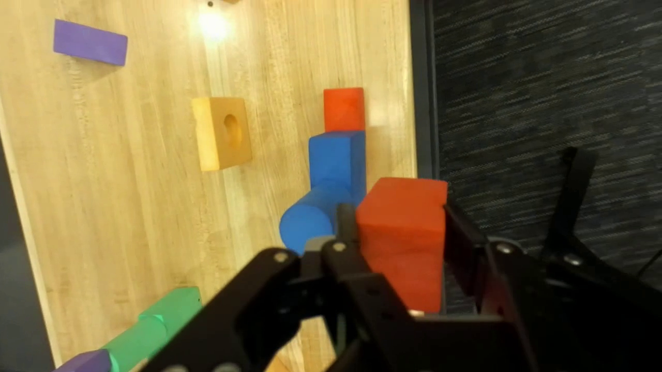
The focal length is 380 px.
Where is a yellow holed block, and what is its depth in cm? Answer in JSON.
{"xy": [219, 111], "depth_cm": 39.5}
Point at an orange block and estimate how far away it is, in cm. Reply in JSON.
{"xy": [401, 217], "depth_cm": 16.3}
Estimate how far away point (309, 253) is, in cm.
12.7
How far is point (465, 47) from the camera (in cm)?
128.3
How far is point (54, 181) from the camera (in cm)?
55.2
